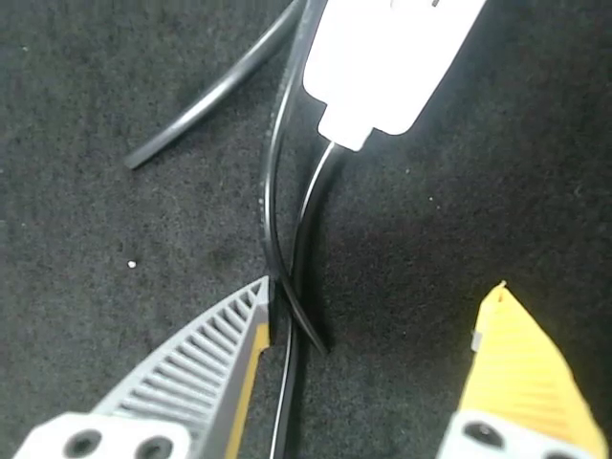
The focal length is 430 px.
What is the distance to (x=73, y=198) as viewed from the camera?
0.136 m

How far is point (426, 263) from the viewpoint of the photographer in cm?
11.9

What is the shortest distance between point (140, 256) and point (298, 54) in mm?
76

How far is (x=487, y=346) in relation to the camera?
102 millimetres

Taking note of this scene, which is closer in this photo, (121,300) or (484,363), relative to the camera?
(484,363)

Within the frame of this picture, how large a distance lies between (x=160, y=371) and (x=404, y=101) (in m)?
0.079

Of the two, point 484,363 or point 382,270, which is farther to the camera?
point 382,270

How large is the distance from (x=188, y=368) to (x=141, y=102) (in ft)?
0.259

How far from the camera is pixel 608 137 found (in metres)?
0.108

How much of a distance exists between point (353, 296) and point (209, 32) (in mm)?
84

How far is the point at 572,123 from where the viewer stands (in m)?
0.109

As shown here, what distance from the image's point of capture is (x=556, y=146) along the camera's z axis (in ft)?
0.361

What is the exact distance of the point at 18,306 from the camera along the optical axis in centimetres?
14.4

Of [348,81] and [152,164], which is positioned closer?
[348,81]

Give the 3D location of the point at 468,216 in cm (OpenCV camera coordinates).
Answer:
(4.6, -0.2, 11.6)

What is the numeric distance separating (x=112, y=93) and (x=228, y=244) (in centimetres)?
5.6

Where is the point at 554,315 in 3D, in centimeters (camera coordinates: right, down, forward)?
(6.8, 2.4, 11.5)

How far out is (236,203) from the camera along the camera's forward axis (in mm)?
126

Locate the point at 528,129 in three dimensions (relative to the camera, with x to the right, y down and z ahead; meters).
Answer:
(0.059, -0.024, 0.111)

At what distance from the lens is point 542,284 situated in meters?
0.115

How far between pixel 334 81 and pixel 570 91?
0.059 meters
